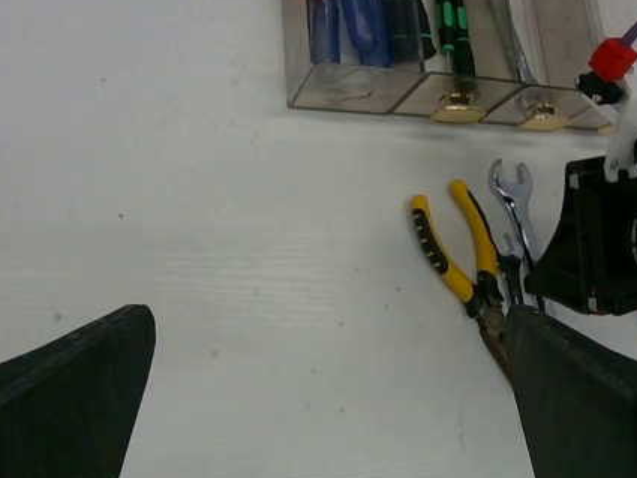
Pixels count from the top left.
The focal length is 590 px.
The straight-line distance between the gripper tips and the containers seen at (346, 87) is 27.0 centimeters.
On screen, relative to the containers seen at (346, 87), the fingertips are lower.
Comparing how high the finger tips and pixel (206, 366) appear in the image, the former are higher.
